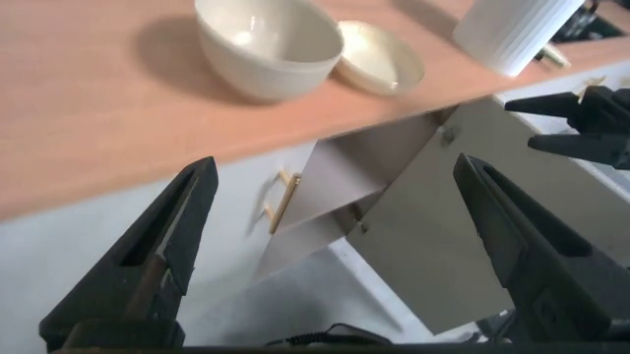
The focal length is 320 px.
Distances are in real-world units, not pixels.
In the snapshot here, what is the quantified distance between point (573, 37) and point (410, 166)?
58.2 cm

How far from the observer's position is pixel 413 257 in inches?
34.16

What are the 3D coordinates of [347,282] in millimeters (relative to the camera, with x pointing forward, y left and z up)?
(1091, -114, -346)

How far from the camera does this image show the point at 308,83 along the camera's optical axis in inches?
11.21

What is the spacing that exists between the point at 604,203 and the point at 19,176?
714 mm

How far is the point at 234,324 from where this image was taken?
88.1 centimetres

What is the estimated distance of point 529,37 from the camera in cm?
52.7

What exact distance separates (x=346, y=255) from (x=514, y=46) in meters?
0.811

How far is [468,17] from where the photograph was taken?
611 millimetres

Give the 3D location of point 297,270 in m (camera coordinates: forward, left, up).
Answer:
(1.040, 0.055, -0.292)

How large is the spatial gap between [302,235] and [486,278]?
459 millimetres

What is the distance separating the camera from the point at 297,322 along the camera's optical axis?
3.133 ft

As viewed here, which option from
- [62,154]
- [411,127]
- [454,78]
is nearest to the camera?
[62,154]

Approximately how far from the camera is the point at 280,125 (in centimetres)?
27.5

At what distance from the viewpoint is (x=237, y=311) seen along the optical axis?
0.902 m

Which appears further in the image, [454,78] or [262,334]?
[262,334]

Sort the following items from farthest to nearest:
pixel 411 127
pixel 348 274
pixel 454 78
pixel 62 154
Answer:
1. pixel 348 274
2. pixel 411 127
3. pixel 454 78
4. pixel 62 154

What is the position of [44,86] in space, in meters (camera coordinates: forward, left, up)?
(0.224, 0.191, 0.067)

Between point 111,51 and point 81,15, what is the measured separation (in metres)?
0.063

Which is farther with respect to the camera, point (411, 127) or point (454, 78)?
point (411, 127)

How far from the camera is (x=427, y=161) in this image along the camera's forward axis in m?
0.743

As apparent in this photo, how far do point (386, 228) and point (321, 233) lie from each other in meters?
0.184
